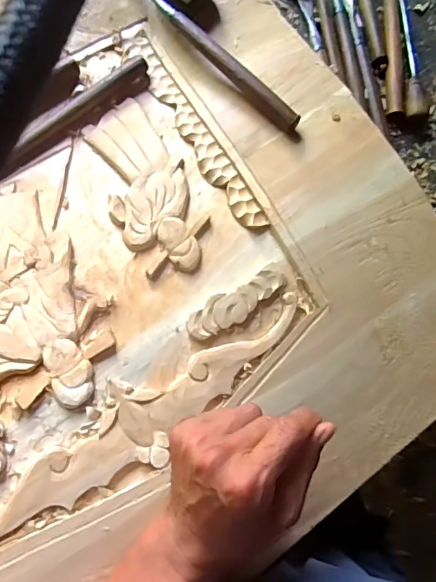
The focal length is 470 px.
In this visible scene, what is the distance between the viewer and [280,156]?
0.43 m

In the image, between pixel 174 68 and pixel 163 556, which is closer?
pixel 163 556

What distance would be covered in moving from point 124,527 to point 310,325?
0.720ft

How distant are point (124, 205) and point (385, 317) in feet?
0.83

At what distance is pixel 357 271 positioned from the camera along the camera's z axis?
41.2 cm

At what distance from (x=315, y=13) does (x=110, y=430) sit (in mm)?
502

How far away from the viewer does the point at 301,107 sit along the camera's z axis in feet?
1.46

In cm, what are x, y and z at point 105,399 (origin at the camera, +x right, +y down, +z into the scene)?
(-8.9, 8.6, 37.3)

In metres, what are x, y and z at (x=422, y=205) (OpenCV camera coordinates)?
(0.191, -0.079, 0.431)

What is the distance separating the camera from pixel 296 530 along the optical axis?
0.40 m

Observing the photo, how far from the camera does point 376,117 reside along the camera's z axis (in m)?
0.51

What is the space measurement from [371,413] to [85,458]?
0.24 meters

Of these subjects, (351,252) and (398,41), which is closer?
(351,252)

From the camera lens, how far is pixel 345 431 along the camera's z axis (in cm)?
40.6

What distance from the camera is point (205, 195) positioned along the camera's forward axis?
42.3 centimetres

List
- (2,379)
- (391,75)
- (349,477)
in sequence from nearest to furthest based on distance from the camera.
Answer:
(2,379), (349,477), (391,75)

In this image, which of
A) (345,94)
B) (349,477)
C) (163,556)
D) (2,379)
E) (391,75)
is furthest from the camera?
(391,75)

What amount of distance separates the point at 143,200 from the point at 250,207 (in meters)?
0.10

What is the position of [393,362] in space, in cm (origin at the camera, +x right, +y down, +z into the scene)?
(15.8, 6.4, 41.7)

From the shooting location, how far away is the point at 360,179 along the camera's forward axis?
0.43m

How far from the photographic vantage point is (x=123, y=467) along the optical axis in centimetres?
36.7

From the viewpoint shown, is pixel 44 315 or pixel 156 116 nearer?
pixel 44 315

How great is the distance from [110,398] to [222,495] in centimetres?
12.7
